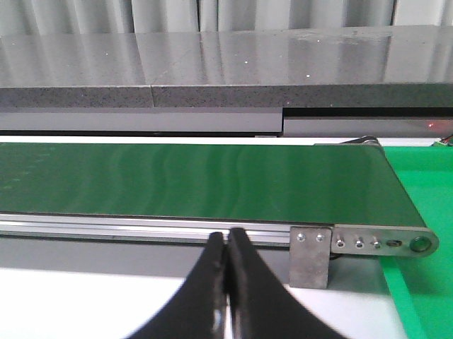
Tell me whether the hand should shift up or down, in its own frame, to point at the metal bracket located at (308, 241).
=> down
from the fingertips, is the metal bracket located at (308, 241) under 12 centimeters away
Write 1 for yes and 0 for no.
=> 0
